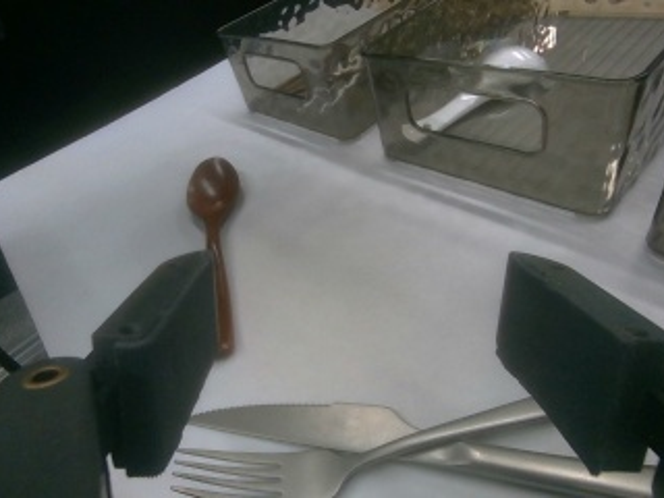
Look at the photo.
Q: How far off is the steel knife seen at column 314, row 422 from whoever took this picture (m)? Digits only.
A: 0.189
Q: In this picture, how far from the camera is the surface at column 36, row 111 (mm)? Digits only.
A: 1041
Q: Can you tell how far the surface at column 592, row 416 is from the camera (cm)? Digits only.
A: 7.4
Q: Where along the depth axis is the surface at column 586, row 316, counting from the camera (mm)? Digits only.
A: 75
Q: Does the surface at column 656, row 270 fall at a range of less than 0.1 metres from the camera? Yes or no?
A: No.
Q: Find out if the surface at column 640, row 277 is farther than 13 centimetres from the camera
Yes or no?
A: Yes.
